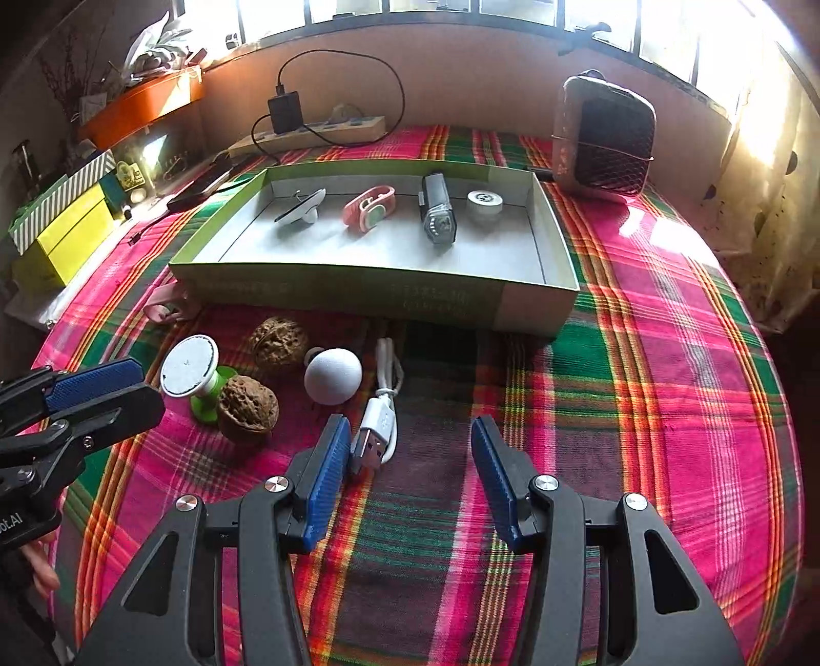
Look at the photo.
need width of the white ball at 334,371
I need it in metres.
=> 0.024
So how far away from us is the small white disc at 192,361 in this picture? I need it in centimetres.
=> 11.7
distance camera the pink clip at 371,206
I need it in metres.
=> 0.214
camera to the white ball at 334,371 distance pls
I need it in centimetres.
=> 12.4
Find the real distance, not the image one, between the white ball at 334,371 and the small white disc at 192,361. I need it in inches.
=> 2.6
